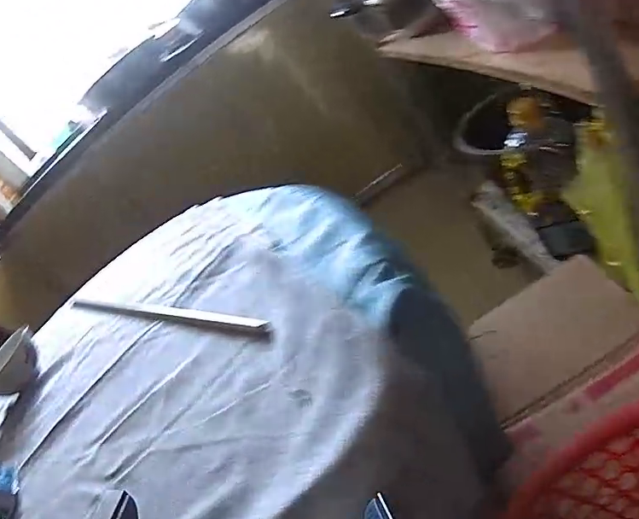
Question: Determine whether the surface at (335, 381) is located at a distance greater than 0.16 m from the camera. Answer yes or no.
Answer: yes

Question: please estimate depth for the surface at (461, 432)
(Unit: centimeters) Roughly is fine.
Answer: about 26 cm

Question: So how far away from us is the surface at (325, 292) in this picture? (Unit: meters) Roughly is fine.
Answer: about 0.33 m

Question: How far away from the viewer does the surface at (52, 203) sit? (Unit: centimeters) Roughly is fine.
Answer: about 154 cm

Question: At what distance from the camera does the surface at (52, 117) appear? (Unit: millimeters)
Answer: about 2003 mm

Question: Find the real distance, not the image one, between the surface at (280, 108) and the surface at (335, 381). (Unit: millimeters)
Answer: about 1364 mm

